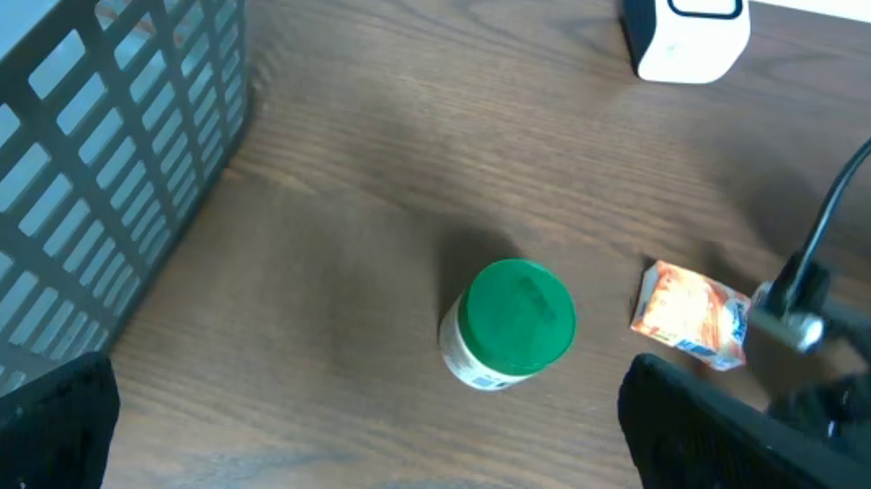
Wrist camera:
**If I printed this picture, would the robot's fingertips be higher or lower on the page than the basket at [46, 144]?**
lower

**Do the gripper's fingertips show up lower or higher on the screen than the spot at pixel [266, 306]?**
lower

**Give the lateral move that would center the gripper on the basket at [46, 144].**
left by 115 millimetres

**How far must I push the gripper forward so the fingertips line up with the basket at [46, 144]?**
110 millimetres

